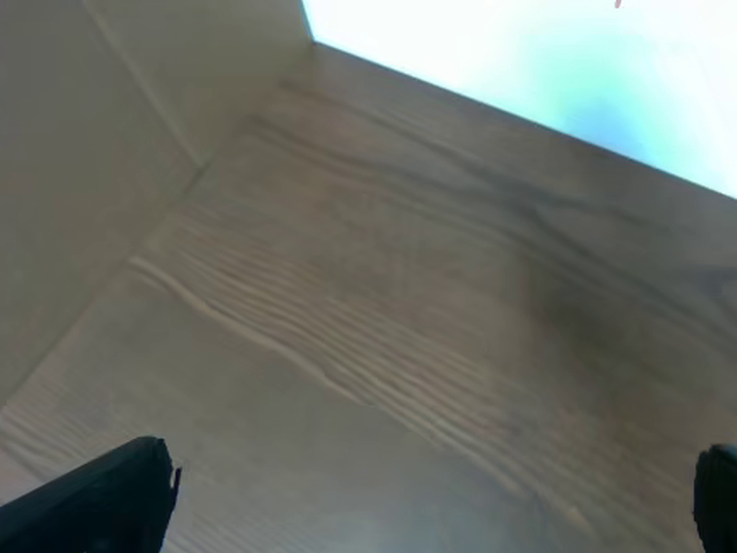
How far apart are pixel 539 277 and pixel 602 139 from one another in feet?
0.578

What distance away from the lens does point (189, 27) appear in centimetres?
52.1

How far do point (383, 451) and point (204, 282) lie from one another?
9.82 inches

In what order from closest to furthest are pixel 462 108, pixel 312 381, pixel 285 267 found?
pixel 312 381, pixel 285 267, pixel 462 108

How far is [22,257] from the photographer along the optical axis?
1.581ft

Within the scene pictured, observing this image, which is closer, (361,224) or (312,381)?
(312,381)

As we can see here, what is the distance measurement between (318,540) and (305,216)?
311 mm

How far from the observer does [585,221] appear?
0.522 m

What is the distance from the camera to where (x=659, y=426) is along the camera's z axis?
0.426 metres

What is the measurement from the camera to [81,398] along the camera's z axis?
528 mm

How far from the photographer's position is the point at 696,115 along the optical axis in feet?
1.499

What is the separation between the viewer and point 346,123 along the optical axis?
2.058ft

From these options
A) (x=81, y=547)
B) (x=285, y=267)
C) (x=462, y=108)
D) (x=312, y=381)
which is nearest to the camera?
(x=81, y=547)

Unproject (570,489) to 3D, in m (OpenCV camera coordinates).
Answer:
(0.164, 0.174, 0.419)

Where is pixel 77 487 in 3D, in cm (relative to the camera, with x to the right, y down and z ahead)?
(-4.0, 2.9, 7.9)

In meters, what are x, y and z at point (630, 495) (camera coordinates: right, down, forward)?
(0.210, 0.177, 0.408)

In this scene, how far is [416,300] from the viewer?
515mm

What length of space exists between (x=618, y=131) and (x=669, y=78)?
0.085 metres

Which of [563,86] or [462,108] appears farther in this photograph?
[462,108]

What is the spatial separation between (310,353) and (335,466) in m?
0.105

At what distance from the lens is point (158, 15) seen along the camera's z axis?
0.487m

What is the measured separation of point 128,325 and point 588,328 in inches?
17.40

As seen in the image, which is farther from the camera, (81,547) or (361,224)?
(361,224)
